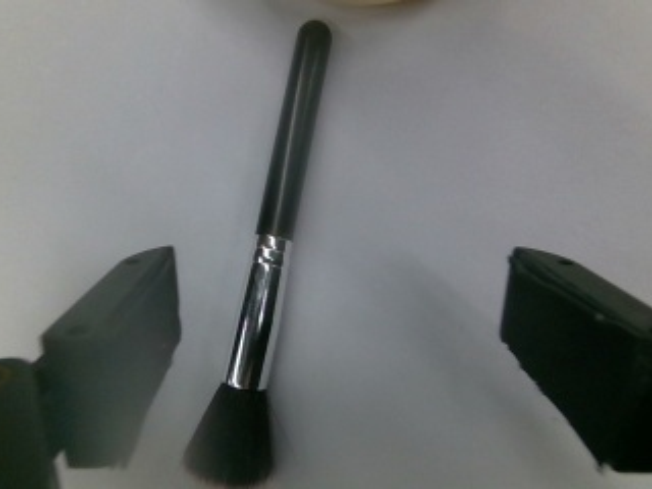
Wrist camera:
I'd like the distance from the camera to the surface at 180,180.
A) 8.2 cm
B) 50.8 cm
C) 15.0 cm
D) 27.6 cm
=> C
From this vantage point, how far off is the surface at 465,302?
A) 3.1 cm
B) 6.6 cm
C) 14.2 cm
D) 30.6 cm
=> C
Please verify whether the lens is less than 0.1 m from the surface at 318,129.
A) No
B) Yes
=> A
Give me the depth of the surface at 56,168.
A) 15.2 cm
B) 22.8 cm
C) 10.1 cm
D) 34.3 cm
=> A
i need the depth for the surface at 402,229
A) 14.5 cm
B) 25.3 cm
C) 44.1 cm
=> A
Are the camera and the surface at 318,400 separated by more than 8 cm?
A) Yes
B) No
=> A
